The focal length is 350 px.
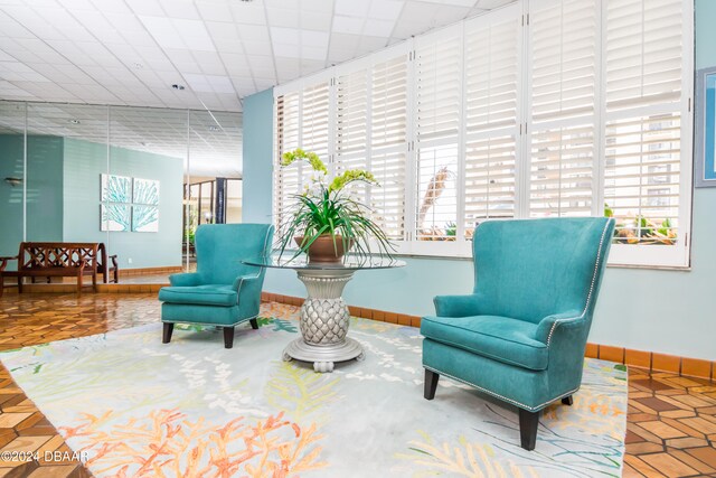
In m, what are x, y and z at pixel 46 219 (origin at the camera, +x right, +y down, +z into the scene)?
(-5.54, -0.34, 6.25)

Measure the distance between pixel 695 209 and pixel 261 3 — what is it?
11.7 feet

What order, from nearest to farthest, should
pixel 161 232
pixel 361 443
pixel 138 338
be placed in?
pixel 361 443
pixel 138 338
pixel 161 232

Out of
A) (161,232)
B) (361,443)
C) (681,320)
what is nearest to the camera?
(361,443)

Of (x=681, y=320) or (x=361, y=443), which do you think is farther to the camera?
(x=681, y=320)

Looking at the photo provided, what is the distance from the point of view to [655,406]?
6.01 ft

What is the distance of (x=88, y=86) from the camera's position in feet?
15.7

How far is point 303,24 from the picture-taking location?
3.31m

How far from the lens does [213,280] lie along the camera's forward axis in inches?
124

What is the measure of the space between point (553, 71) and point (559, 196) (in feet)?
3.15

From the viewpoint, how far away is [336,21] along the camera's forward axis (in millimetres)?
3260

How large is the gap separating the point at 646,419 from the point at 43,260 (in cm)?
681

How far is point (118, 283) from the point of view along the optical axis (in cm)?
549

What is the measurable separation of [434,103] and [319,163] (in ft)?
4.98

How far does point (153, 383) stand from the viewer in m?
2.01

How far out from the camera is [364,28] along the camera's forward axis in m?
3.35

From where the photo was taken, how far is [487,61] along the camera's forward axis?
9.84 feet

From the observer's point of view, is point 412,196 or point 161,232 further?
point 161,232

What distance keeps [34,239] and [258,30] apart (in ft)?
19.2

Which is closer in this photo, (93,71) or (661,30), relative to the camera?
(661,30)

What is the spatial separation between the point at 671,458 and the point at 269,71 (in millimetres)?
4668

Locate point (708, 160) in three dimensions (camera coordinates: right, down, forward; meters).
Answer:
(2.18, -0.49, 2.18)

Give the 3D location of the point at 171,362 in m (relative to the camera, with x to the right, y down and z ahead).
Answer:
(-1.25, 0.83, 2.36)
